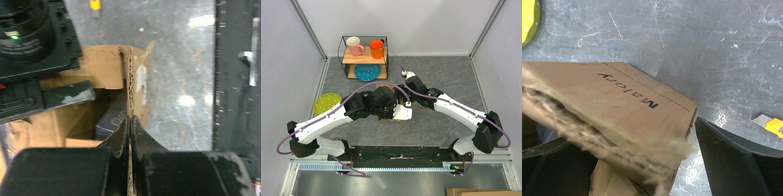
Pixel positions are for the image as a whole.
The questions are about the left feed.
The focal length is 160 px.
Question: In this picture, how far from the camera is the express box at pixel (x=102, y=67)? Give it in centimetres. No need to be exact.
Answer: 19 centimetres

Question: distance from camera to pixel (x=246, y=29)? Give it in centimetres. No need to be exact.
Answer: 30 centimetres

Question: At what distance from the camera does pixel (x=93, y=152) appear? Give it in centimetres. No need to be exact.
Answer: 3 centimetres

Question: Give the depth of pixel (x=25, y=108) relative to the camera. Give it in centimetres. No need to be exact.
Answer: 15 centimetres

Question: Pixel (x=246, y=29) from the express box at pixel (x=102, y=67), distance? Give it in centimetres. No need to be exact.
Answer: 29 centimetres

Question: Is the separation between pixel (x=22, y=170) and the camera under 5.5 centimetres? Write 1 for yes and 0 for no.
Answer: 1

